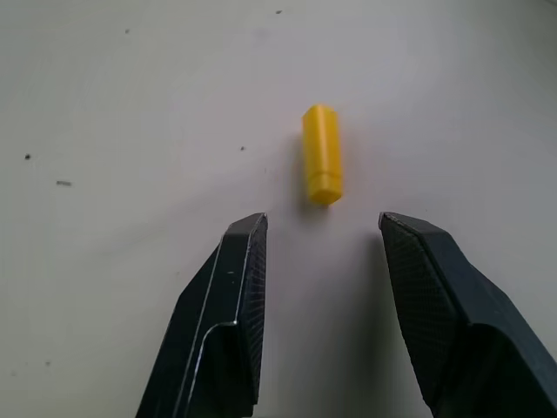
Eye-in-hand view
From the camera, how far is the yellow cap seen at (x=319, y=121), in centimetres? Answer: Roughly 11.5cm.
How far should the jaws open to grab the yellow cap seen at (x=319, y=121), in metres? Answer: Roughly 0.012m.
